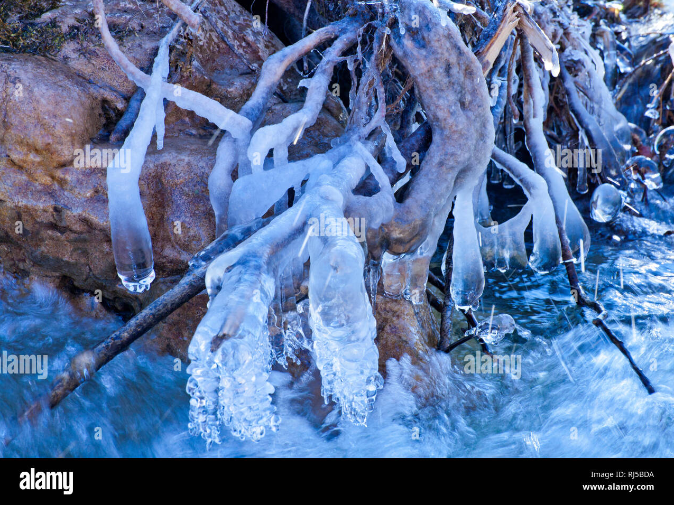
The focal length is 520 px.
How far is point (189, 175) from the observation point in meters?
3.15

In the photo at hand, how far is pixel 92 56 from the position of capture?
3.48 meters

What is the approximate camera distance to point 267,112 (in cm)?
366

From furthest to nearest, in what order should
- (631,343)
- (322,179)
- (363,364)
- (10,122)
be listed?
(631,343), (10,122), (322,179), (363,364)

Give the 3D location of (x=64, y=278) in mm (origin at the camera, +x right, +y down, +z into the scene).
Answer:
(-1796, 173, 3446)

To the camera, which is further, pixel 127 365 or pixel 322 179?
pixel 127 365

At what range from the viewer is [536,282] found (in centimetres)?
456

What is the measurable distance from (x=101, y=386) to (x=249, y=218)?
1.33m

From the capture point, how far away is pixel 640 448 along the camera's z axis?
285cm

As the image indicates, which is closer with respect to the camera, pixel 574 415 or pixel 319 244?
pixel 319 244

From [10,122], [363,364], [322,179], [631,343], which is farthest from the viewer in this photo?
[631,343]

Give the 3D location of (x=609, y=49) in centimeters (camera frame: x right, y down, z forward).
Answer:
(313, -233, 599)

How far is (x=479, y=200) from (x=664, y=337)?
1.64m

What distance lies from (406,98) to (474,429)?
2.15m

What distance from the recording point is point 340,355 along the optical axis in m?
2.07

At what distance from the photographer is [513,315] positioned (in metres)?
4.03

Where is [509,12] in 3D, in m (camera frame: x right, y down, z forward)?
(1.04, -1.45, 3.15)

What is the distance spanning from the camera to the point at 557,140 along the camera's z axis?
5.62 m

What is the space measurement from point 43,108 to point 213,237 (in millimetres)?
1251

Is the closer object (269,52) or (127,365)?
(127,365)

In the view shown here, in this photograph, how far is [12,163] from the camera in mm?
3112

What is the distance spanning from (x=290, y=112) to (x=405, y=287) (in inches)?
57.5

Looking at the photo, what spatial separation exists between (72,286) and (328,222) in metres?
2.15
